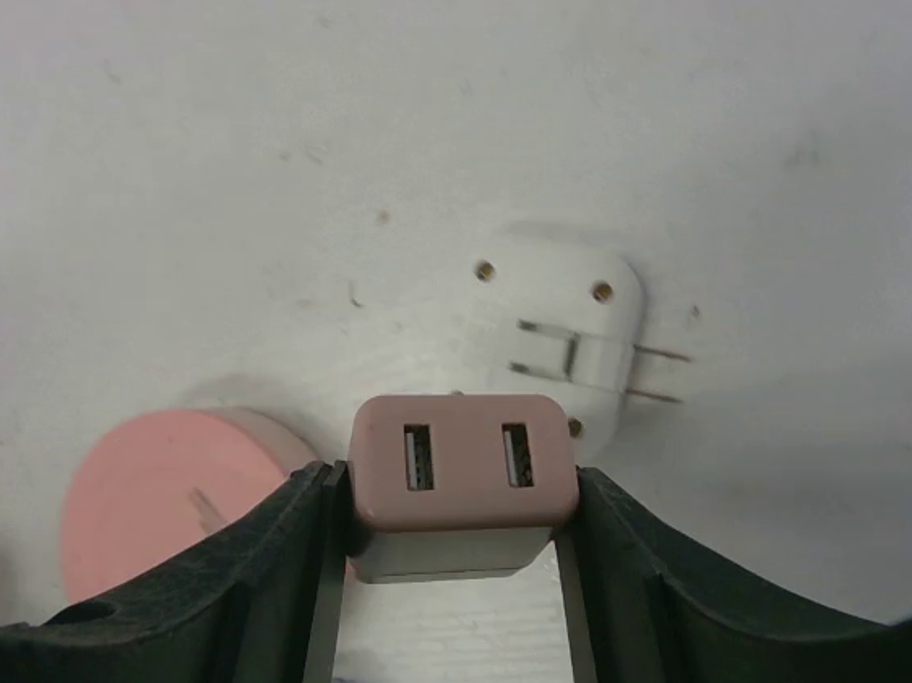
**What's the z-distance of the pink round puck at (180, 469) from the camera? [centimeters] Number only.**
23

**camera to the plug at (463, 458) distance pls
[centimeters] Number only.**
12

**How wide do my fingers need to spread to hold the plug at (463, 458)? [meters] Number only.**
0.04

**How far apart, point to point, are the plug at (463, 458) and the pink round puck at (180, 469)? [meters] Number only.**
0.14

